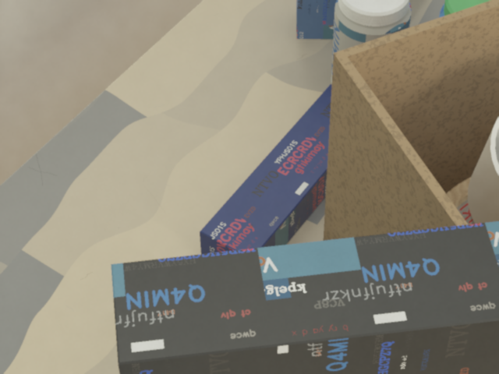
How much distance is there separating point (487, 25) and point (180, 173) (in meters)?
0.302

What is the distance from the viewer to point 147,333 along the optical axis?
563 mm

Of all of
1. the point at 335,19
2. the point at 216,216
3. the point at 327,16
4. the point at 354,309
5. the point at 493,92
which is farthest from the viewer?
the point at 327,16

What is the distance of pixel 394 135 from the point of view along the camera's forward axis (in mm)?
746

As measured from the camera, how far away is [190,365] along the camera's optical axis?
56.2cm

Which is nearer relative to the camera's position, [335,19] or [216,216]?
[216,216]

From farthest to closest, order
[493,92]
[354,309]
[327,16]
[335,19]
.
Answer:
[327,16] → [335,19] → [493,92] → [354,309]

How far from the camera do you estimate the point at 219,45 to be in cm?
111.2

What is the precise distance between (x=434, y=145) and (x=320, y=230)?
0.126 m

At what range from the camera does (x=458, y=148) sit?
0.920 meters

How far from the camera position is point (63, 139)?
1042 millimetres

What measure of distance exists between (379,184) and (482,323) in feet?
0.779

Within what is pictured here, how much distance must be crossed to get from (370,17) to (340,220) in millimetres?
181

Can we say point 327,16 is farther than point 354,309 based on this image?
Yes

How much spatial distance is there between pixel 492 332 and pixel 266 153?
1.562 ft

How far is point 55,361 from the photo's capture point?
0.905 meters

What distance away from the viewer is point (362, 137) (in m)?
0.793

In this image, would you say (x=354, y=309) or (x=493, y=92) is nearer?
(x=354, y=309)

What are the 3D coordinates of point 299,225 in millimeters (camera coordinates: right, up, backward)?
(39, -30, -974)

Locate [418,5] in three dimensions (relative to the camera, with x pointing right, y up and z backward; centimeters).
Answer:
(15.5, 16.7, -114.2)

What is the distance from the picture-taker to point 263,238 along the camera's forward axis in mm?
930

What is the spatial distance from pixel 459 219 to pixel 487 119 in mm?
222

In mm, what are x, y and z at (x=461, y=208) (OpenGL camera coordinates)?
(152, -15, -894)
